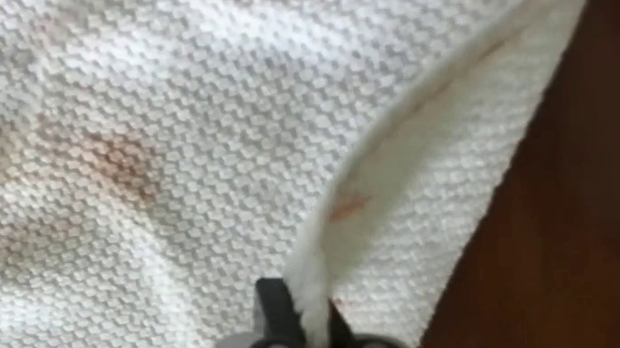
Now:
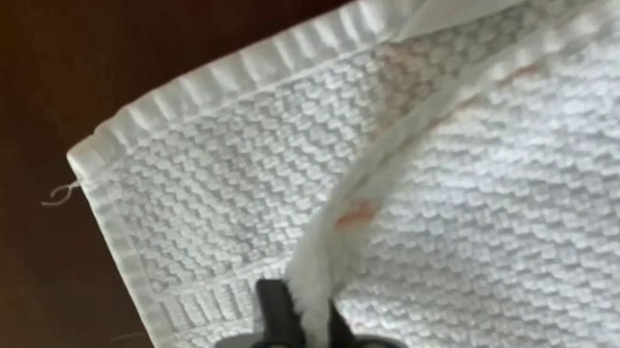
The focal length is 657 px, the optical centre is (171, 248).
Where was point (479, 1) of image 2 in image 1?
out of view
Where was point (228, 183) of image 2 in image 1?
out of view
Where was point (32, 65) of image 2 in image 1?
out of view
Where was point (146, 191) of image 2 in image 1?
out of view
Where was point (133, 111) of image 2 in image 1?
out of view
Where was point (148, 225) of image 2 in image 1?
out of view
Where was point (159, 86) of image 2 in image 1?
out of view
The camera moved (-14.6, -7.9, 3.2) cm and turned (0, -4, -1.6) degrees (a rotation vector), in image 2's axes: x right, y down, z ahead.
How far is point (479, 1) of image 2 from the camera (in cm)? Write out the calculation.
In image 1: out of view, so can't triangulate
Estimated depth ~ 16.0 cm
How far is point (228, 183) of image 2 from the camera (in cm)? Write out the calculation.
In image 1: out of view, so can't triangulate
Estimated depth ~ 19.0 cm
